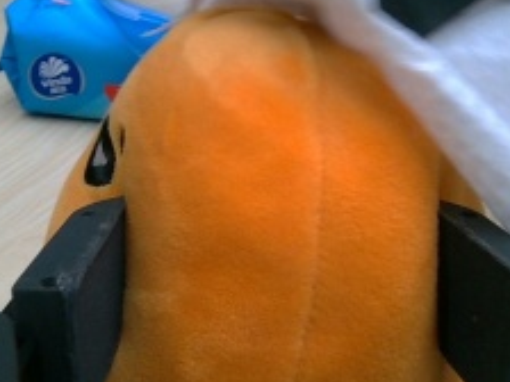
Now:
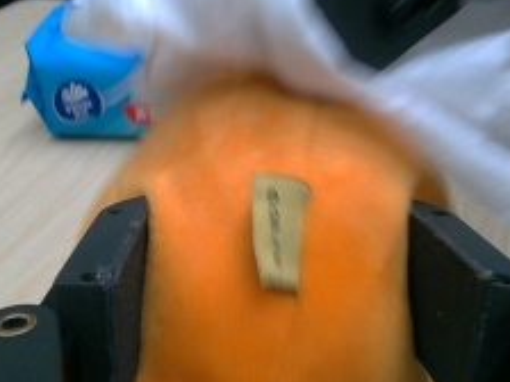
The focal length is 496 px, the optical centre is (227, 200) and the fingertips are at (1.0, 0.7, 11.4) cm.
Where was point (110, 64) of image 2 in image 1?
[95, 40]
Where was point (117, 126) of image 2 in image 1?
[96, 105]
